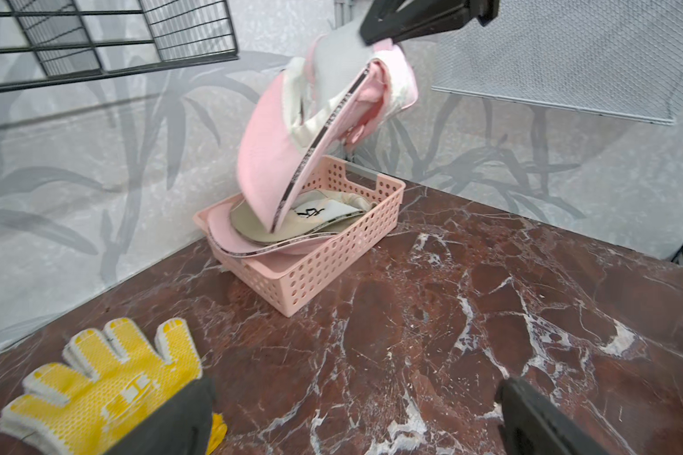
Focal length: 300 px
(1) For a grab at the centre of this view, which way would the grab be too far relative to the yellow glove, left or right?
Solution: right
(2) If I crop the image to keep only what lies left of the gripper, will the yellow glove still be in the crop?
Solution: yes
